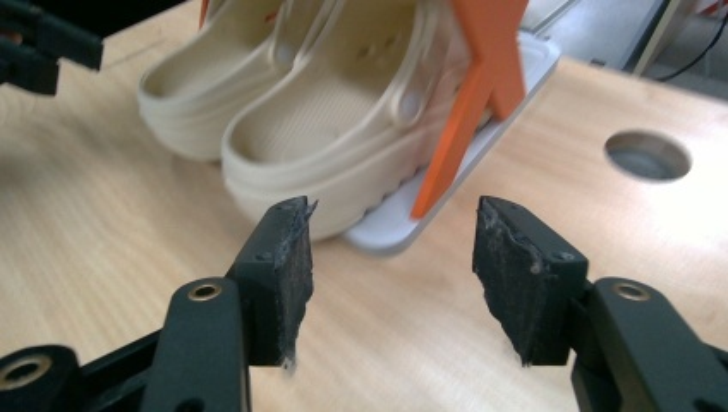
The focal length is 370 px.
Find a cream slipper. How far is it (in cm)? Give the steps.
Location: (378, 72)
Edges: (298, 66), (414, 170)
Apparent size = √((414 − 298)² + (170 − 66)²) = 156 px
Physical size ≈ 9.7 cm
Depth = focal length × physical size / apparent size = 370 × 9.7 / 156 = 23.0 cm
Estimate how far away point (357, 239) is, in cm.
21.8
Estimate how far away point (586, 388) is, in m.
0.066
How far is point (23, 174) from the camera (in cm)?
31.0
